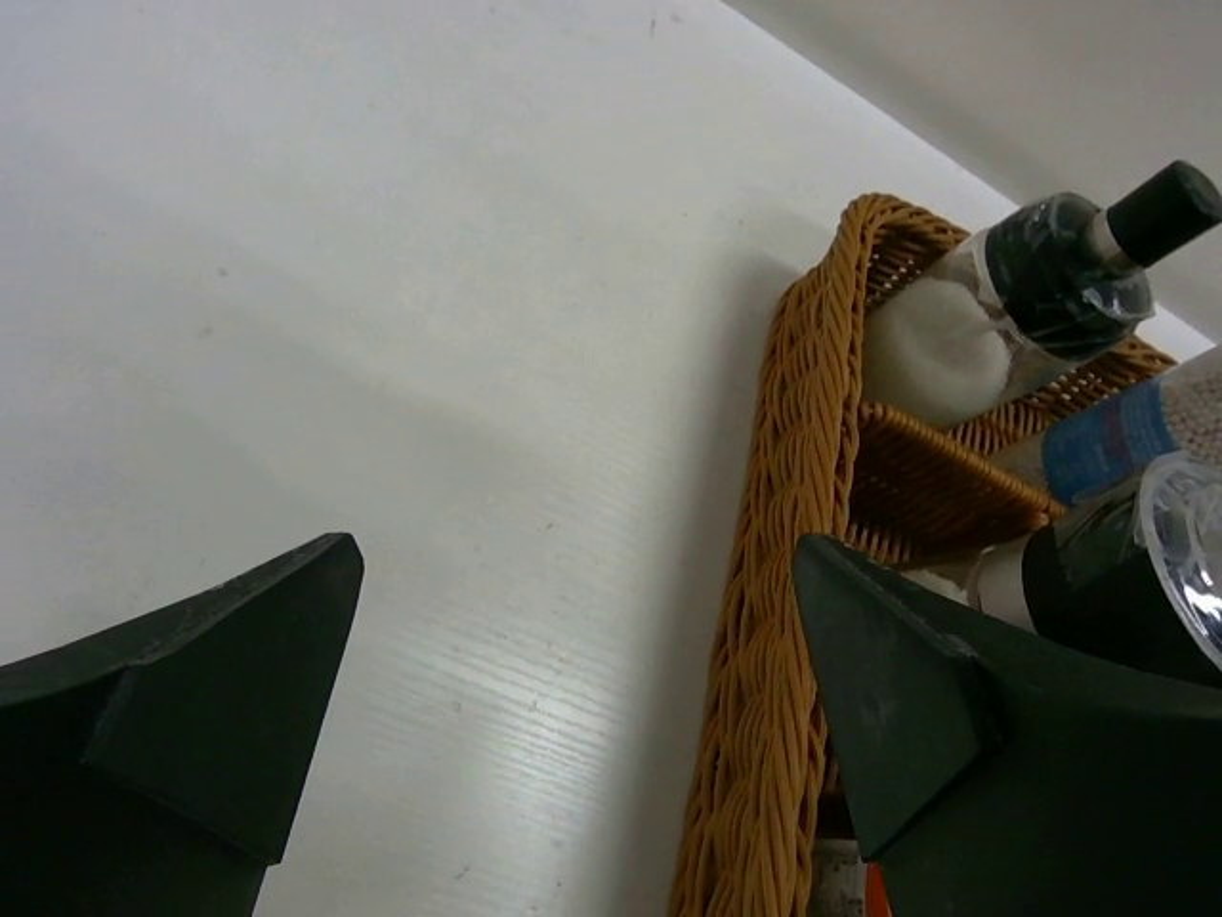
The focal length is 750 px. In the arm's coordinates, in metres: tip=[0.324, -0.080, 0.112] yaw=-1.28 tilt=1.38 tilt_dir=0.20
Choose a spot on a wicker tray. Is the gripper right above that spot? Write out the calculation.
Wicker tray: at (850, 469)
Spot straight below the gripper: (444, 658)
Error right in the picture ≈ 0.115 m
Error up in the picture ≈ 0.061 m
Picture right, in the arm's axes = (cos(yaw), sin(yaw)) = (cos(-1.28), sin(-1.28)) = (0.287, -0.958)
Picture up, in the arm's axes = (-sin(yaw), cos(yaw)) = (0.958, 0.287)
Move = error right × picture right + error up × picture up = 0.115 × (0.287, -0.958) + 0.061 × (0.958, 0.287) = (0.091, -0.093) m
Target = tip + move = (0.324, -0.080) + (0.091, -0.093) = (0.415, -0.173) m
Length of the move = √(0.091² + (-0.093)²) = 0.130 m
Lined up (within 0.02 m)? 0.130 ≥ 0.02, so no
